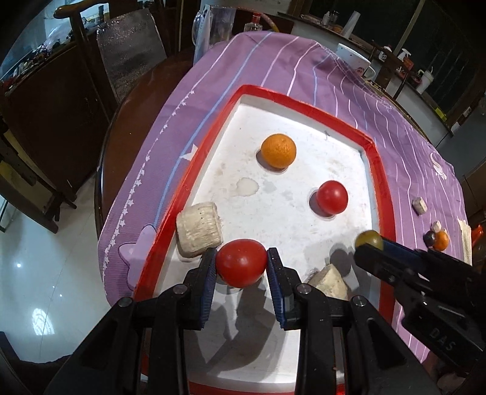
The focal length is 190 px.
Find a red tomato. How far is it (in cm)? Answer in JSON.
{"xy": [241, 263], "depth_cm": 10.2}
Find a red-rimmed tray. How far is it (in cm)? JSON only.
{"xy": [303, 104], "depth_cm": 20.6}
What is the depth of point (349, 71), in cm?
32.8
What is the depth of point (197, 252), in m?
0.12
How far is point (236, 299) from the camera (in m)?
0.12
